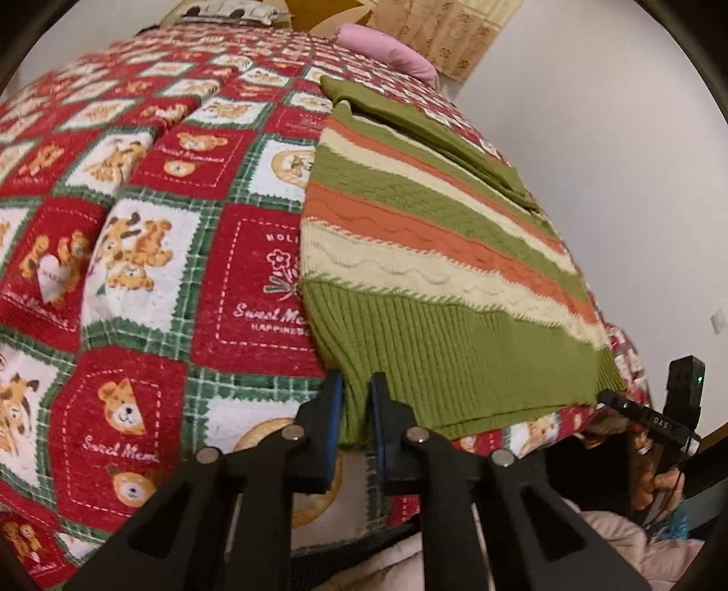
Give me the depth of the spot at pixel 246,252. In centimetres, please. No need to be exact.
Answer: About 13 centimetres
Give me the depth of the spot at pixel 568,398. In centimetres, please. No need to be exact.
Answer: About 20 centimetres
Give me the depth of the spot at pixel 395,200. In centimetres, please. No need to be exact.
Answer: About 20 centimetres
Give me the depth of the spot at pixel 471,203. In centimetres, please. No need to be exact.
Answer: About 26 centimetres
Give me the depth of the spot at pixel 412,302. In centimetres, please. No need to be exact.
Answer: About 16 centimetres
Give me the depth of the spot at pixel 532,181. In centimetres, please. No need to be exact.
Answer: About 142 centimetres
